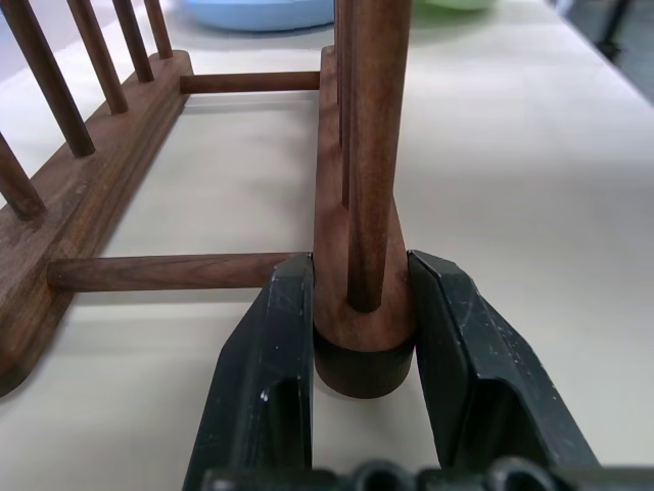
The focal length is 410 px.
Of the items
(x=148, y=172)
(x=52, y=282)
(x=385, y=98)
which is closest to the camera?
(x=385, y=98)

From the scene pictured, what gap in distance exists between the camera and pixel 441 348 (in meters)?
0.069

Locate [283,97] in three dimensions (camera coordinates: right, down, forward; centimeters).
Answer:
(-2.6, -8.9, 23.8)

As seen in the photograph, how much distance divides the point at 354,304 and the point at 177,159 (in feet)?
0.506

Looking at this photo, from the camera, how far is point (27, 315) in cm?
10.5

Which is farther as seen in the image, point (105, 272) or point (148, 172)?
point (148, 172)

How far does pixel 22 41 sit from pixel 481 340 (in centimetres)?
15.1

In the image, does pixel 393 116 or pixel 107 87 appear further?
pixel 107 87

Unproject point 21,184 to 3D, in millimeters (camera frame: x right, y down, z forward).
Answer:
(-93, -19, 121)

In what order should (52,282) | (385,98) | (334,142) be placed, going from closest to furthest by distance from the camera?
1. (385,98)
2. (52,282)
3. (334,142)

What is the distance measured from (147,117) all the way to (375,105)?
148 mm

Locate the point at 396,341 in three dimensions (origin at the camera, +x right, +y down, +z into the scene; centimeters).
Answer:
(1.4, 1.9, 8.1)

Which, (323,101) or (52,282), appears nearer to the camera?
(52,282)

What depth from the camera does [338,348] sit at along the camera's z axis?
0.083 m

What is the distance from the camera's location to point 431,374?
0.242 ft

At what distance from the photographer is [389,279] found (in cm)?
9.2

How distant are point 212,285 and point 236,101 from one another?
0.160 meters

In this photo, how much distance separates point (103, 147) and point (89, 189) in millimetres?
26

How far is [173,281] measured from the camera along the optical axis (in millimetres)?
118

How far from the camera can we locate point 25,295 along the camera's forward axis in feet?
0.345

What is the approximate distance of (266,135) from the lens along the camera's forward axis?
0.216m

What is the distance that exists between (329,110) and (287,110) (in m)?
0.071

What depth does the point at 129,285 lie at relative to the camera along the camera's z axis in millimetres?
118
